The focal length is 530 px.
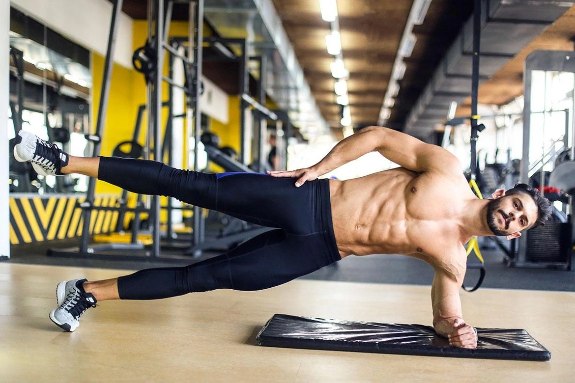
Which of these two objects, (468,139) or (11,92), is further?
(468,139)

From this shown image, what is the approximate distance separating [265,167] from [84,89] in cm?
286

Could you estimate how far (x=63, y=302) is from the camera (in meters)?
2.25

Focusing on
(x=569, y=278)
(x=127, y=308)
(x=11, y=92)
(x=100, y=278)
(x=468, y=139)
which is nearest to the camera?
(x=127, y=308)

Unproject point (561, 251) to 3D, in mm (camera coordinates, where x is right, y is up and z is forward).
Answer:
(2637, -578, 5047)

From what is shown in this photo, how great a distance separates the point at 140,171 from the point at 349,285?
6.83 ft

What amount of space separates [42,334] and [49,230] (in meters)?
4.34

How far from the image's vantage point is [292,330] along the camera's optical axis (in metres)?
2.26

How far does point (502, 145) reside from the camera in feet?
35.0

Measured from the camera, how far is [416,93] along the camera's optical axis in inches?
520

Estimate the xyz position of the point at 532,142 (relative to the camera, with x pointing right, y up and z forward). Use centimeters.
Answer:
(246, 49, 527)

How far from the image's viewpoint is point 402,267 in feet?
15.8

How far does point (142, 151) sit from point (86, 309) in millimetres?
3226

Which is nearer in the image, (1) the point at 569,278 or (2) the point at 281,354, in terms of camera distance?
(2) the point at 281,354

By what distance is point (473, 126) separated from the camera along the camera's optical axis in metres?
3.94

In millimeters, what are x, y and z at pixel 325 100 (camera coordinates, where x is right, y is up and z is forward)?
(1062, 2542, 14648)

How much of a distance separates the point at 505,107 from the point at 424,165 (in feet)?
36.4

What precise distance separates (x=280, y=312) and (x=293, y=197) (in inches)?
36.2

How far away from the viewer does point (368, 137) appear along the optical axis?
2170 millimetres

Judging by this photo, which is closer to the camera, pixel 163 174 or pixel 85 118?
pixel 163 174

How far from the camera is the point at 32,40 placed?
5867 millimetres

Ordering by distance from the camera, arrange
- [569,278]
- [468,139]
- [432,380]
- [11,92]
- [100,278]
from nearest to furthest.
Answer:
[432,380] < [100,278] < [569,278] < [11,92] < [468,139]

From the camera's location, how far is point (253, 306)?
9.45 ft
